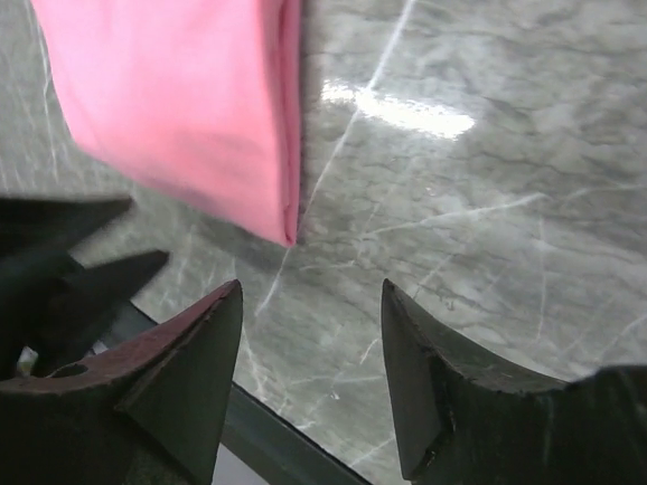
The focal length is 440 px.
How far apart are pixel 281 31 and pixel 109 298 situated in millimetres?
179

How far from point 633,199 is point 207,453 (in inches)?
6.14

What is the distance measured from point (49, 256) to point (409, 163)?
180mm

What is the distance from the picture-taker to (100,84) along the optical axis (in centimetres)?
27.0

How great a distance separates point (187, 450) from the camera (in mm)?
94

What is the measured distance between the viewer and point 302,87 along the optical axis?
0.21 meters

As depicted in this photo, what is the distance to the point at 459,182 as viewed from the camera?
0.608 feet

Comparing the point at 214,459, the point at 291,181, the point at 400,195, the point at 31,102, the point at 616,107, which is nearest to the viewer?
the point at 214,459

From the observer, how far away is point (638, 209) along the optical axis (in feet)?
0.49

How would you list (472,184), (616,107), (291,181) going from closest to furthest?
(616,107) < (472,184) < (291,181)

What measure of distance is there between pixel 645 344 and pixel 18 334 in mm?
303

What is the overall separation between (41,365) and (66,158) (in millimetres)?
260

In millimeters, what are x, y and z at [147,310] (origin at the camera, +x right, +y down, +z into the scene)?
(-186, 71, 463)

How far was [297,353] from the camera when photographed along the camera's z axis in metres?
0.32

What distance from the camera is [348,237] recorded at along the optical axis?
0.24 metres

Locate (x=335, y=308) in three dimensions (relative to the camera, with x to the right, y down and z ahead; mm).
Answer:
(7, 41, 271)

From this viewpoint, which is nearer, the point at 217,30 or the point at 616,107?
the point at 616,107

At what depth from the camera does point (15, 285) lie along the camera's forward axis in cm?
21.0

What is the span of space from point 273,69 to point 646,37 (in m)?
0.14

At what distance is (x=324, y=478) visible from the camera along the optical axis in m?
0.37

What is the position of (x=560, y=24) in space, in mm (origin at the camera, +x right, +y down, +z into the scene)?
(77, -71, 140)

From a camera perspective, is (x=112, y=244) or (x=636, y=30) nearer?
(x=636, y=30)

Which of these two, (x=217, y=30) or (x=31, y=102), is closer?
(x=217, y=30)
